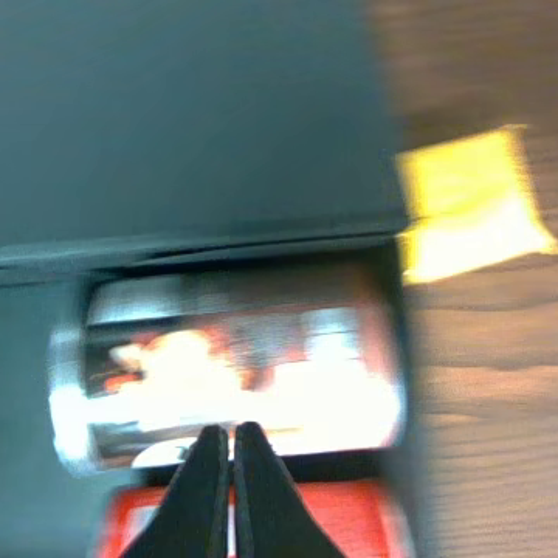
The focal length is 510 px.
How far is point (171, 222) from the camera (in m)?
0.147
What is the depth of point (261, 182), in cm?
15.0
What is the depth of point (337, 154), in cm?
15.2
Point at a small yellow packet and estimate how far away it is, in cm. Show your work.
Location: (475, 230)
Edge pixels: (456, 140), (483, 265)
Apparent span = √((483 - 456)² + (265 - 140)²) = 128 px
Real span ≈ 5.0 cm
Depth = focal length · real span / apparent span = 510 · 5.0 / 128 = 19.9 cm
